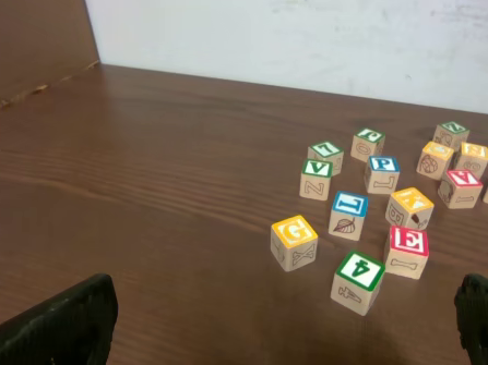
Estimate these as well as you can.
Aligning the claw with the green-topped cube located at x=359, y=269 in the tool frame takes 5.8 cm to the right and 11.3 cm down.
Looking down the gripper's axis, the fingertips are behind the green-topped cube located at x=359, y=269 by 13.6 cm.
